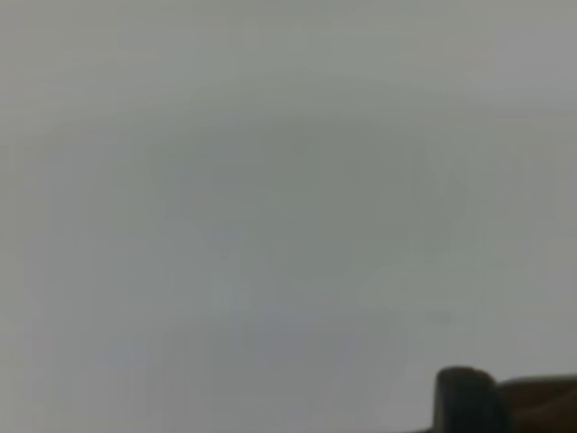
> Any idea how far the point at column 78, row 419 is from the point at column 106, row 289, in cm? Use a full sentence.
The segment joining the point at column 78, row 419 and the point at column 106, row 289 has a length of 7.0 cm.
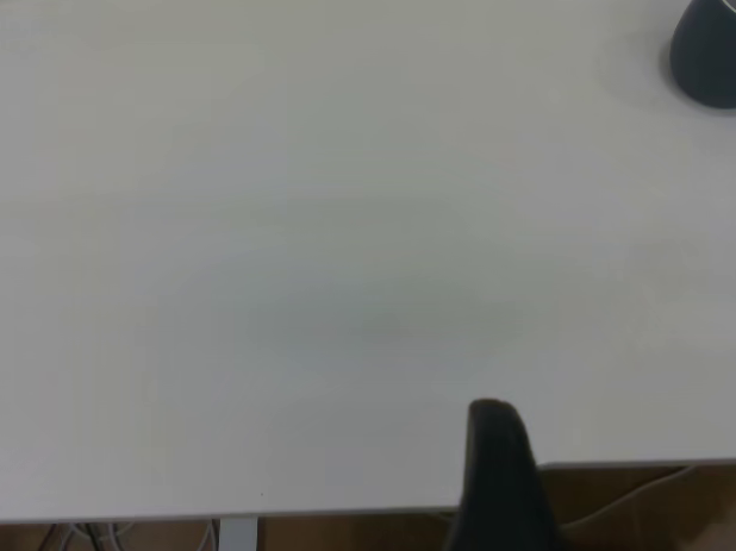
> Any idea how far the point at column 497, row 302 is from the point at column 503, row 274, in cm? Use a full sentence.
The segment joining the point at column 497, row 302 and the point at column 503, row 274 has a length of 2.3 cm.
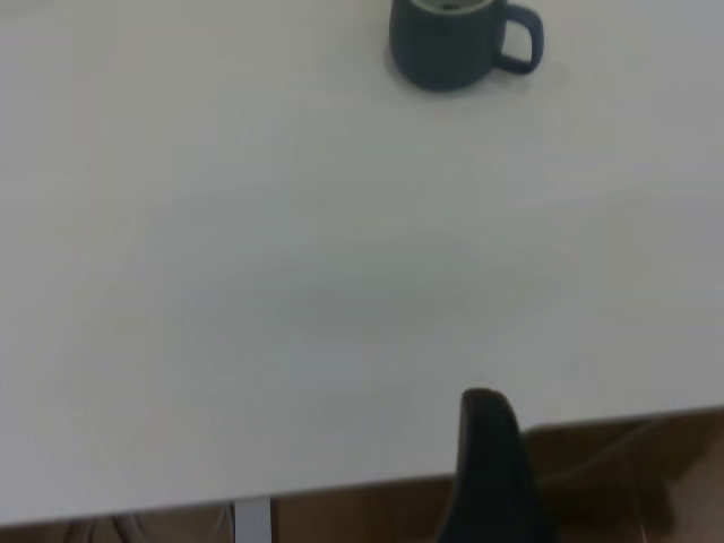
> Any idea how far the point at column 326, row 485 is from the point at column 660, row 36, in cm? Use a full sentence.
The segment joining the point at column 326, row 485 and the point at column 660, row 36 has a length of 45.7 cm.
